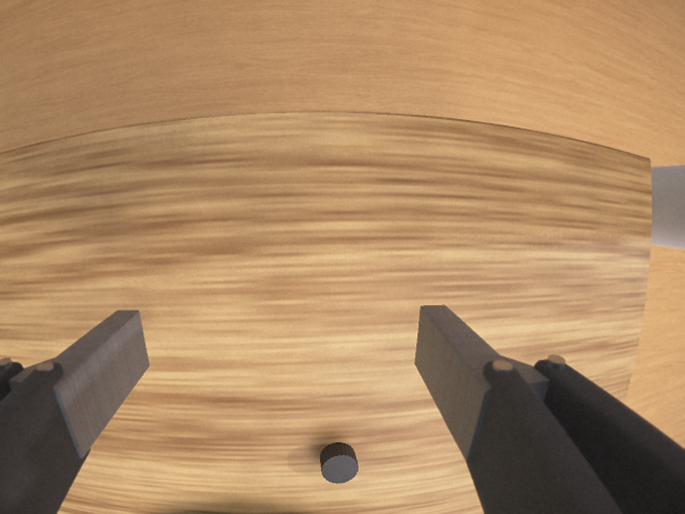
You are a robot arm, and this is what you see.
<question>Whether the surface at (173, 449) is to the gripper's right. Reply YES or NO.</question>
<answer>NO</answer>
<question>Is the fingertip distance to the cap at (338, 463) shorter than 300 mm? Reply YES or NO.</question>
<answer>YES</answer>
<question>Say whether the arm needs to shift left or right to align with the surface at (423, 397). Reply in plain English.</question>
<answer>Relative to the gripper, the surface at (423, 397) is on the right.</answer>
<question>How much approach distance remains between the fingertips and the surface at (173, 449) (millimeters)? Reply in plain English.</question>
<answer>Counting only the direction the gripper points, the surface at (173, 449) is ahead of the jaw tips by 68 mm.</answer>
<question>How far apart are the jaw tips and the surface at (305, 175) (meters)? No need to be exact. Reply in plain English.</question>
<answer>The straight-line distance between the gripper tips and the surface at (305, 175) is 0.11 m.</answer>
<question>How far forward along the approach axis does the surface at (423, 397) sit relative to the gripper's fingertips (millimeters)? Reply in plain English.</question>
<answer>The along-axis distance from the fingertips to the surface at (423, 397) works out to 79 mm.</answer>
